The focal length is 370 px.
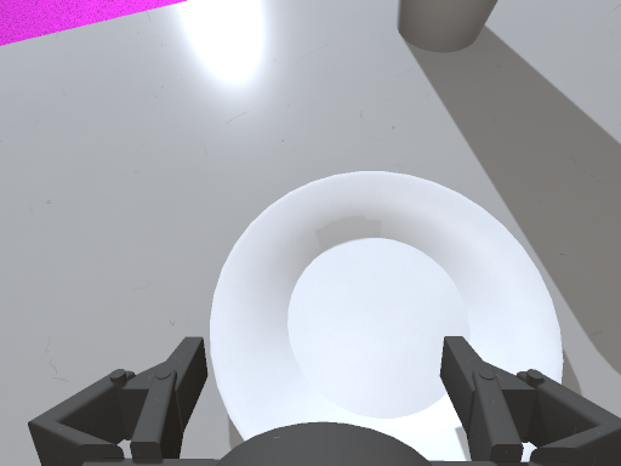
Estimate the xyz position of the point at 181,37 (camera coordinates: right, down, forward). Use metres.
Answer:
(-0.095, -0.144, 0.276)

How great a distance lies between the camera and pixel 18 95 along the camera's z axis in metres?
0.25

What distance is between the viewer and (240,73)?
0.844 ft

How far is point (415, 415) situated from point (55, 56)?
32.6 cm

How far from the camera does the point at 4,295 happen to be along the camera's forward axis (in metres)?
0.19

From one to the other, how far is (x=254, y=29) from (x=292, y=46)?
3.5 cm

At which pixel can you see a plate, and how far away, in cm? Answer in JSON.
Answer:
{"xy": [374, 310], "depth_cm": 17.6}

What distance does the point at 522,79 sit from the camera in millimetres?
248

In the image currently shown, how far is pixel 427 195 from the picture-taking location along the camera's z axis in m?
0.19

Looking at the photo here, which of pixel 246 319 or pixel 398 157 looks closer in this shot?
pixel 246 319

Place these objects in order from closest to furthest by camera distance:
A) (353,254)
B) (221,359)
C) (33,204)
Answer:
1. (221,359)
2. (353,254)
3. (33,204)

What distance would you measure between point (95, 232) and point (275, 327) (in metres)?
0.12

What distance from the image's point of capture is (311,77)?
254 mm

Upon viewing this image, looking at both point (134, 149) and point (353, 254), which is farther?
point (134, 149)

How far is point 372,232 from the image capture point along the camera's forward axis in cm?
19.4

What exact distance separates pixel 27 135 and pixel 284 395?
0.744 ft

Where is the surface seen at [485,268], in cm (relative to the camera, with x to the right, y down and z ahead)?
(8.3, 1.7, 17.7)

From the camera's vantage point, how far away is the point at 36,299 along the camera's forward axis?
18.7 centimetres
